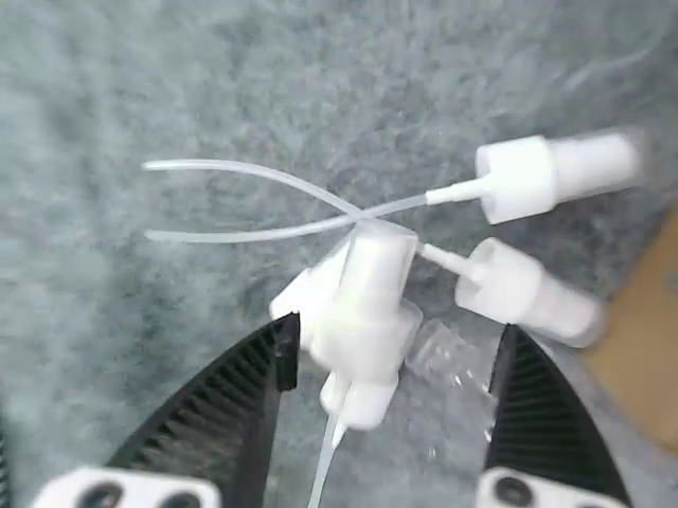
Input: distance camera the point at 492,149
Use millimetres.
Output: 162 millimetres
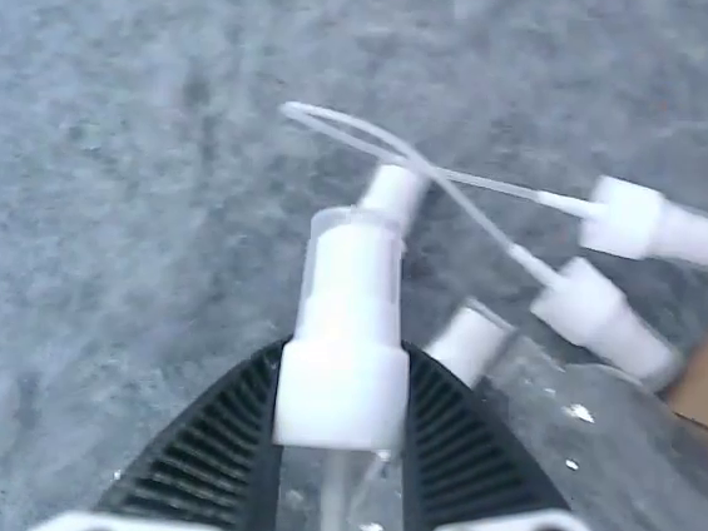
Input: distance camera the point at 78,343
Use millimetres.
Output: 223 millimetres
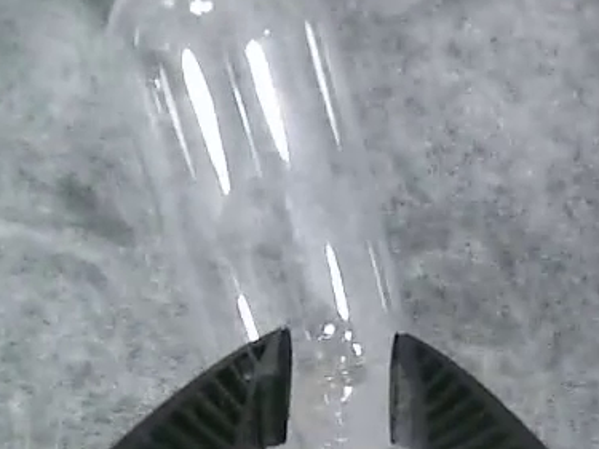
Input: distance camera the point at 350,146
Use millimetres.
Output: 165 millimetres
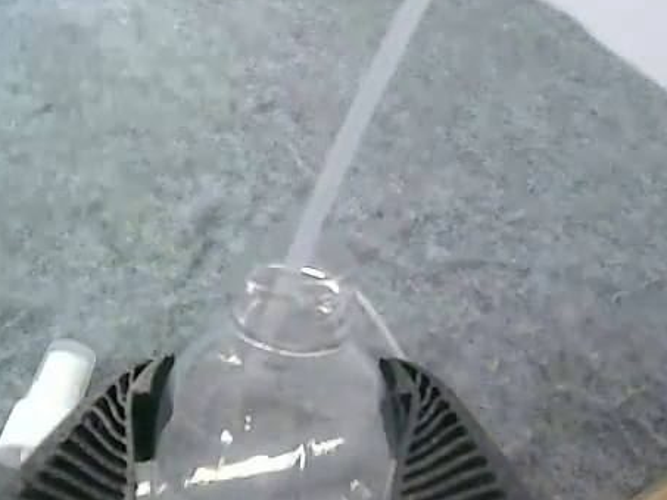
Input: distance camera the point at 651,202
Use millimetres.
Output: 340 millimetres
